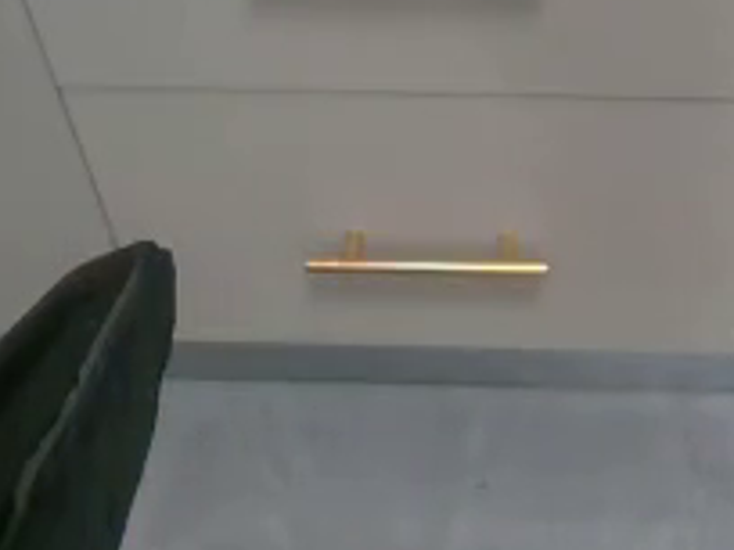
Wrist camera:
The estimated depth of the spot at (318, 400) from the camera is 0.961 m.
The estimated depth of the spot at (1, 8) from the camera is 0.714 m.
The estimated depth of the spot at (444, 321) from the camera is 0.883 m.
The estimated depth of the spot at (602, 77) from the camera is 0.701 m.
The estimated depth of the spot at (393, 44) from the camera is 0.701 m.
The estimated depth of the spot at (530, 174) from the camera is 0.762 m.
